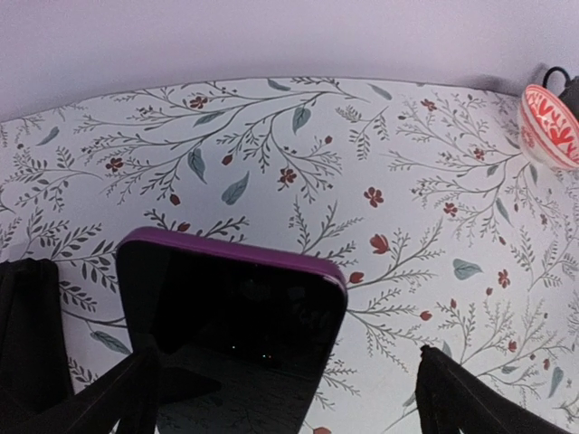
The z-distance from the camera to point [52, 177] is 21.3 cm.
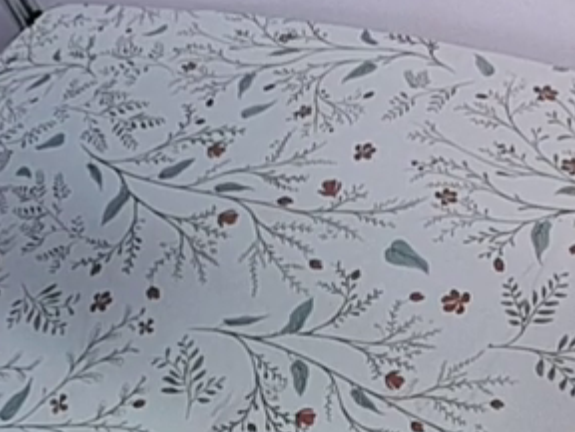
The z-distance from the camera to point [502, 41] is 53.1 cm.
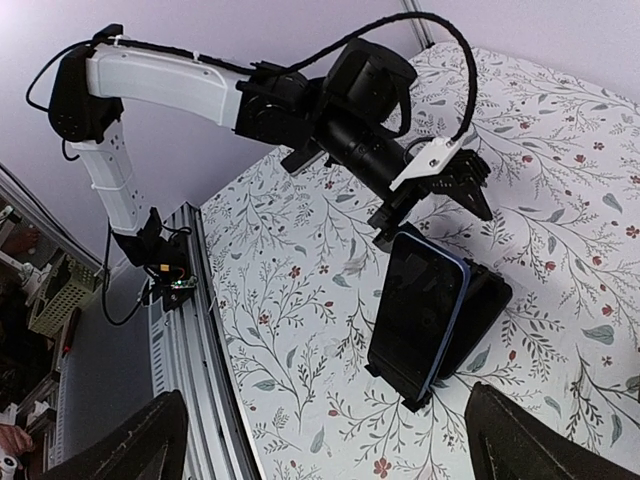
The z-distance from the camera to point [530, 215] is 33.8 cm.
